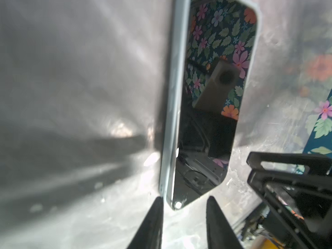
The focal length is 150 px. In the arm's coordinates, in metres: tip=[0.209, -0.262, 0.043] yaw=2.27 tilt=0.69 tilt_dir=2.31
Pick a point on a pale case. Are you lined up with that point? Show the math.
Pale case: at (173, 98)
Where the gripper would land, going straight down: (161, 179)
Error right in the image ≈ 0.015 m
Error up in the image ≈ 0.054 m
Image right, in the arm's axes = (cos(yaw), sin(yaw)) = (cos(2.27), sin(2.27)) = (-0.644, 0.765)
Image up, in the arm's axes = (-sin(yaw), cos(yaw)) = (-0.765, -0.644)
Move = error right × image right + error up × image up = 0.015 × (-0.644, 0.765) + 0.054 × (-0.765, -0.644) = (-0.051, -0.023) m
Goal = tip + move = (0.209, -0.262) + (-0.051, -0.023) = (0.158, -0.285) m
Length of the move = √((-0.051)² + (-0.023)²) = 0.056 m
Lined up (within 0.02 m)? 0.056 ≥ 0.02, so no
